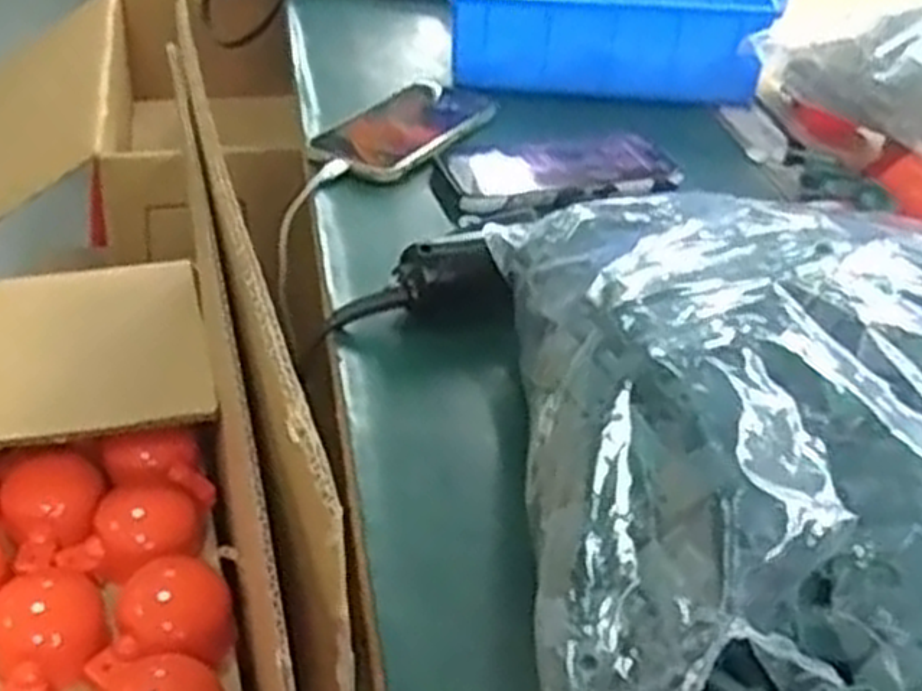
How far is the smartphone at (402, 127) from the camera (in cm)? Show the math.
Edge pixels: (307, 150), (497, 107)
True span across the line of sight ≈ 13.9 cm
Apparent span = √((497 − 307)² + (150 − 107)²) = 195 px
Focal length ≈ 1120 px
Depth = focal length × true span ÷ apparent span = 1120 × 13.9 ÷ 195 = 79.8 cm
